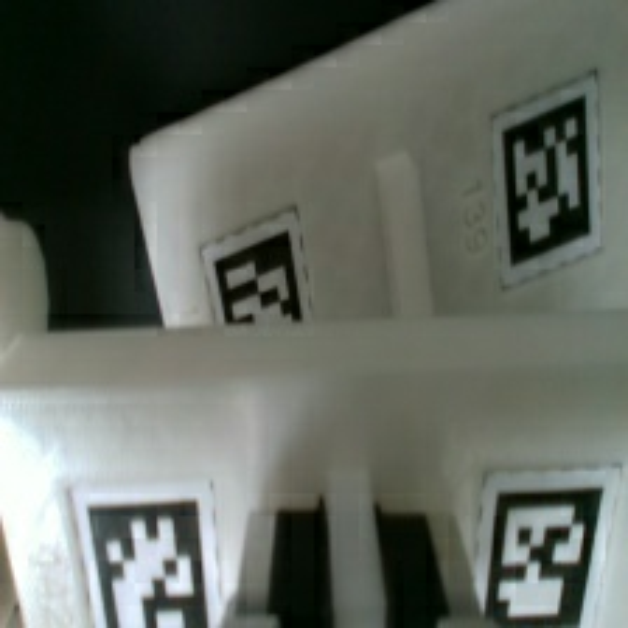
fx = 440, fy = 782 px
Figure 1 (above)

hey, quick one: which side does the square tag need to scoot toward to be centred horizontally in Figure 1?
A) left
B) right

A

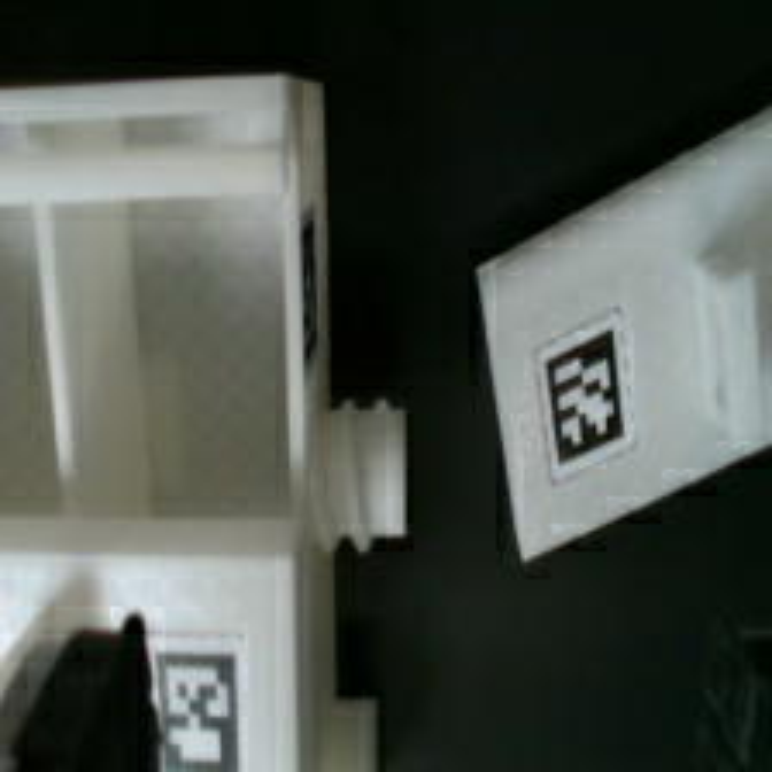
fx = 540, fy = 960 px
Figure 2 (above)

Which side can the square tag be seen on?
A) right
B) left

A

